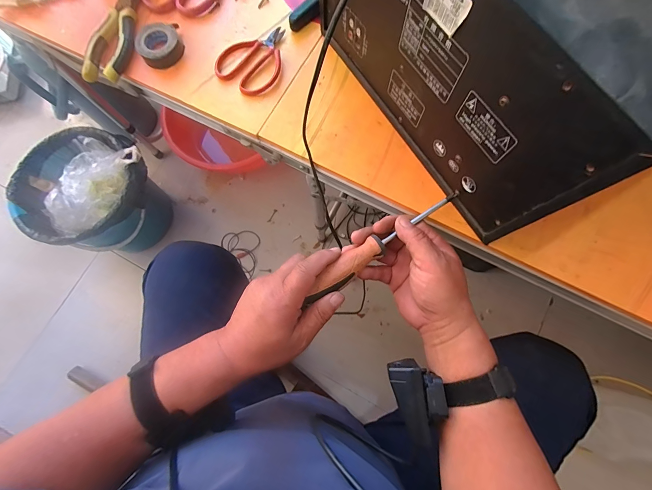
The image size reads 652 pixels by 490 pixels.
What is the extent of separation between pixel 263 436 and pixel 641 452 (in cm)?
72.5

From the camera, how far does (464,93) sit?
0.25 m

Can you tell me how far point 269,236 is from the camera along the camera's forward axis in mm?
909

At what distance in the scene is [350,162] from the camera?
0.36 meters

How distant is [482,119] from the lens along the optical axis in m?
0.25

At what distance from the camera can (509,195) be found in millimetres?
269

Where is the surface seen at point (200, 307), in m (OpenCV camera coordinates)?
(-0.185, 0.092, 0.451)

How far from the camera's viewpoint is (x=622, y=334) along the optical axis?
0.79m

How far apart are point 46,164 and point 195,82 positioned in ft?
2.01

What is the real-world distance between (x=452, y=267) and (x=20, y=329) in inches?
65.22

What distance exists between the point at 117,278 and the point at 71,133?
386mm

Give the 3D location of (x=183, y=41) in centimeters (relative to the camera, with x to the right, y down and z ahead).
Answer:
(-18.7, -26.7, 40.3)

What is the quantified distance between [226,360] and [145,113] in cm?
91.7

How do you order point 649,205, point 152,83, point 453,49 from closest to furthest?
point 453,49, point 649,205, point 152,83

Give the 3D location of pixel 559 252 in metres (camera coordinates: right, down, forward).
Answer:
(0.251, 0.008, 0.330)

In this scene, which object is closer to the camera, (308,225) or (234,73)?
(234,73)

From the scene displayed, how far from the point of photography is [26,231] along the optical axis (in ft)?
2.24

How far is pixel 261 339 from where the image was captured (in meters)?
0.28

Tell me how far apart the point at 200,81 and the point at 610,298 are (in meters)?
0.53

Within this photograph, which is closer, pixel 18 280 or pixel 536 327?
pixel 536 327

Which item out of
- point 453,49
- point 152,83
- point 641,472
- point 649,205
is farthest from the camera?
point 641,472

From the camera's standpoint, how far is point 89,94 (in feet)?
2.27

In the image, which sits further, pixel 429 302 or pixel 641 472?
pixel 641 472
